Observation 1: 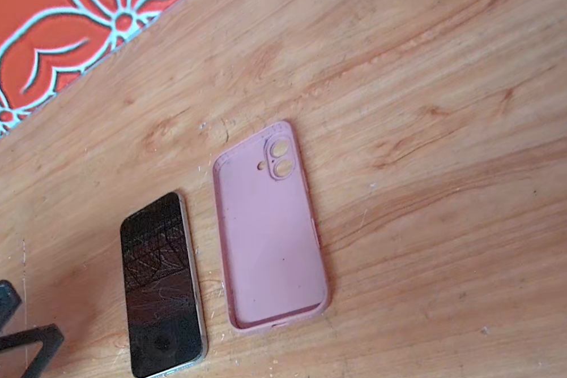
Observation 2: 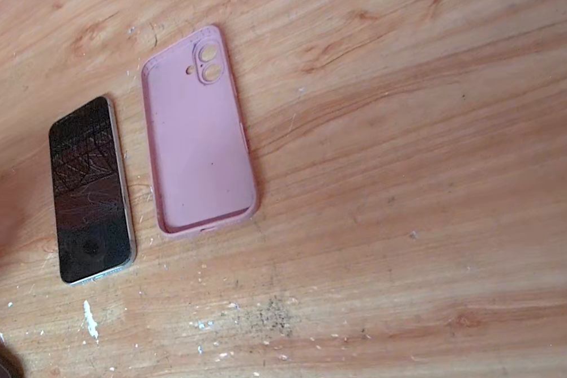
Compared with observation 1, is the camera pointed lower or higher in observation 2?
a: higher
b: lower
b
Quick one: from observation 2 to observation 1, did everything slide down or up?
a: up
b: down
b
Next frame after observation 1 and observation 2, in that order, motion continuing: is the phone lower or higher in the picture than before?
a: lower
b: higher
b
